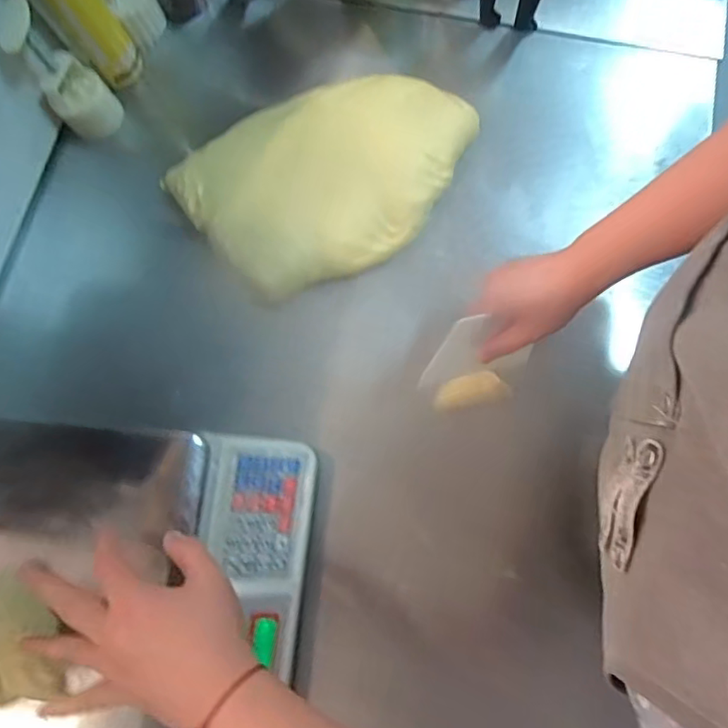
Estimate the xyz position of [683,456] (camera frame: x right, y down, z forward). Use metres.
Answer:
(0.151, 0.043, 0.253)

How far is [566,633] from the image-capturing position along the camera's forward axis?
1.816 feet

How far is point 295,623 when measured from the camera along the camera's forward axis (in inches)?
22.07

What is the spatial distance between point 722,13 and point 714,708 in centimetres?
82.4

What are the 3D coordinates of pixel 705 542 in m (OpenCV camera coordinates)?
(0.145, 0.075, 0.230)

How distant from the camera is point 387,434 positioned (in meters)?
0.638

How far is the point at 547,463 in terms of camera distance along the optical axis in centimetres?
61.0

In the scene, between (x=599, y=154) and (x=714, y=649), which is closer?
(x=714, y=649)

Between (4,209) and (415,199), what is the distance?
452 mm

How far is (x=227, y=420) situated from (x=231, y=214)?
22.6 centimetres

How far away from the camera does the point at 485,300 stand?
0.482 metres

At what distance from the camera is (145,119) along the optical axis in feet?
2.506

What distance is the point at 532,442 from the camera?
61.9cm

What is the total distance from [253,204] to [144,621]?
0.414 metres

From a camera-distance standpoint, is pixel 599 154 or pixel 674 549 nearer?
pixel 674 549

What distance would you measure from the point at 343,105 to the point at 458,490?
1.491ft

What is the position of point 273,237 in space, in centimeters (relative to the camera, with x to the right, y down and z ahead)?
(-9.8, -14.1, 61.5)

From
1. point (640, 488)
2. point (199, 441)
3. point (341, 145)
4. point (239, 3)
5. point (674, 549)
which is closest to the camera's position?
point (674, 549)

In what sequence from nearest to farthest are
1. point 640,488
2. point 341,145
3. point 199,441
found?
1. point 640,488
2. point 199,441
3. point 341,145

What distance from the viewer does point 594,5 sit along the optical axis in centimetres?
68.0

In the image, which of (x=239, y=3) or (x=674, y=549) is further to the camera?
(x=239, y=3)

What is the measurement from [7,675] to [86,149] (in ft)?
1.852

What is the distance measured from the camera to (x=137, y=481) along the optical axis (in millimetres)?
522
